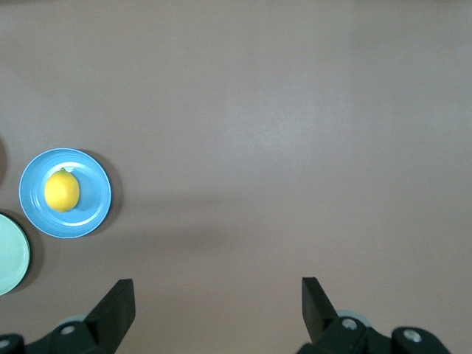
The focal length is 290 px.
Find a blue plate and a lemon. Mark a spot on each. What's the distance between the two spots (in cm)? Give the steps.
Blue plate: at (76, 223), depth ≈ 64.3 cm
Lemon: at (61, 188), depth ≈ 58.5 cm
Difference in the image plane ≈ 8.1 cm
Depth difference = 64.3 − 58.5 = 5.8 cm
Total distance = √(difference in the image plane² + depth difference²) = √(8.1² + 5.8²) = 10.0 cm
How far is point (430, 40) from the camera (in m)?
0.619
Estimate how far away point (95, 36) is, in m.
0.618
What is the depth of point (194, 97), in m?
0.628
